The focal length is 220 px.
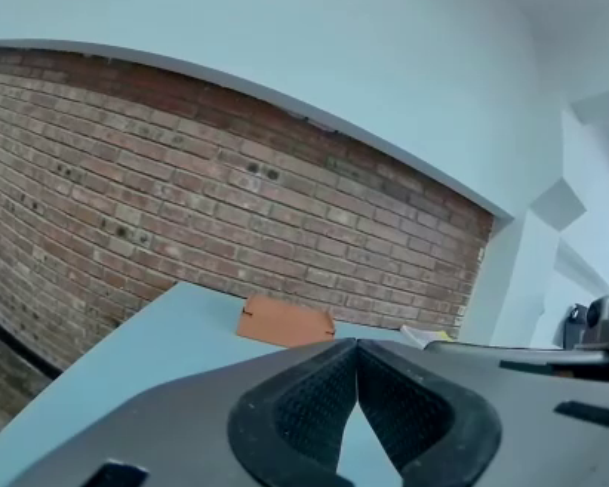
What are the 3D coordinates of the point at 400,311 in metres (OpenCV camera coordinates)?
(0.395, 0.293, 0.858)

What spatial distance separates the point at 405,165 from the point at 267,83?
0.584 metres

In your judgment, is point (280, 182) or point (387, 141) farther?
point (280, 182)

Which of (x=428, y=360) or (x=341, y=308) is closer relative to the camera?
(x=428, y=360)

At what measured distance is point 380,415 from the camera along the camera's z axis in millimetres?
88

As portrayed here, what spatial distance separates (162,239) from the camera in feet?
2.391

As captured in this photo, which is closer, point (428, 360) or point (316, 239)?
point (428, 360)

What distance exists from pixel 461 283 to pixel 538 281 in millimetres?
429

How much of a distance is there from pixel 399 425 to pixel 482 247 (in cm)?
115.8

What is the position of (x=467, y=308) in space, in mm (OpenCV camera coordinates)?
(785, 337, 894)

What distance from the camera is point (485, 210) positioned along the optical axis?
0.863 meters

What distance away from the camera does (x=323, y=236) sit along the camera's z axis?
0.790 meters

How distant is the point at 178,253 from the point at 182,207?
6.04 inches

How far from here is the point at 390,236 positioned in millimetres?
820

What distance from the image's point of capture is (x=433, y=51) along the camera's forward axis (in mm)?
616

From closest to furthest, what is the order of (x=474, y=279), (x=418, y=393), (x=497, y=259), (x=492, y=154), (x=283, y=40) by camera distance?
(x=418, y=393), (x=283, y=40), (x=492, y=154), (x=497, y=259), (x=474, y=279)

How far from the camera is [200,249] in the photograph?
747 mm

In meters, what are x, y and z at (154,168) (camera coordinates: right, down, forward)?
(-0.521, -0.249, 0.701)

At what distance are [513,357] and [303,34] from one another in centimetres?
90.4

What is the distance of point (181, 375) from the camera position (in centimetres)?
35.7

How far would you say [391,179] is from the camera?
79.6 centimetres

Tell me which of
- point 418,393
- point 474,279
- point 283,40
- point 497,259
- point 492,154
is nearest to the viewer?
point 418,393

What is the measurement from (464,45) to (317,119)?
816mm
